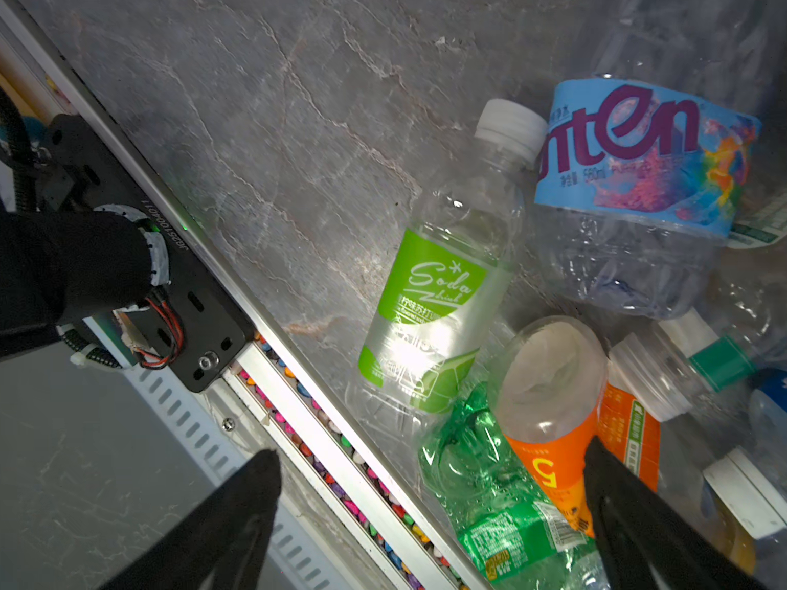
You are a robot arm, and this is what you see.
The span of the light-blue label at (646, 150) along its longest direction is 3 inches.
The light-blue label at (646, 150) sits 5 inches from the camera.
